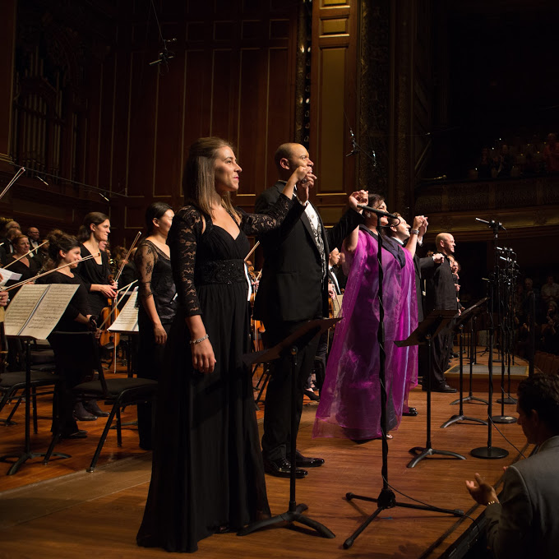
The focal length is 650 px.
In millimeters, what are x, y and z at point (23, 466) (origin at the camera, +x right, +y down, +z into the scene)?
(-1329, 970, 3361)

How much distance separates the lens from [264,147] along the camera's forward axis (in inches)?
432

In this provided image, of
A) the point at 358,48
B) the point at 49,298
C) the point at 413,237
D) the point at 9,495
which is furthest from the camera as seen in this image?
the point at 358,48

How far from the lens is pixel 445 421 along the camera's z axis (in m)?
4.57

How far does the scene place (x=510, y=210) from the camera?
37.0 ft

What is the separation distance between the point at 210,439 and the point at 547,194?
10206 millimetres

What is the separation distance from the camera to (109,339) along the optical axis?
6898 mm

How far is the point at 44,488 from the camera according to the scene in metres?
2.90

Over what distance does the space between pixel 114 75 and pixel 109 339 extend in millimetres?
6543

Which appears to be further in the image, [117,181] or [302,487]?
[117,181]

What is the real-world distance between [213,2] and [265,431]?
1002 cm

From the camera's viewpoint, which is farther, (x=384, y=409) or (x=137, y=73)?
(x=137, y=73)

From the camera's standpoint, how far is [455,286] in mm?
6559

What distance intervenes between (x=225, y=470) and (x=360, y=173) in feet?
28.4

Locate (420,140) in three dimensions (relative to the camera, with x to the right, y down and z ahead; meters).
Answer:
(2.65, -2.61, 12.16)

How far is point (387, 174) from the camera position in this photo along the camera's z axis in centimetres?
1054

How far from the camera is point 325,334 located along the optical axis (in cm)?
577

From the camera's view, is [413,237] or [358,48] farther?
[358,48]

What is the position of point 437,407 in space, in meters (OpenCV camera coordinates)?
(1.27, 1.03, 5.21)

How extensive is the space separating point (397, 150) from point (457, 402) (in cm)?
603

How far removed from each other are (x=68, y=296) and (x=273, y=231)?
1.22 m

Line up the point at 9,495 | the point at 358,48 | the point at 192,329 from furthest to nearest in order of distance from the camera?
the point at 358,48, the point at 9,495, the point at 192,329

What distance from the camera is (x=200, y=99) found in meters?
11.3
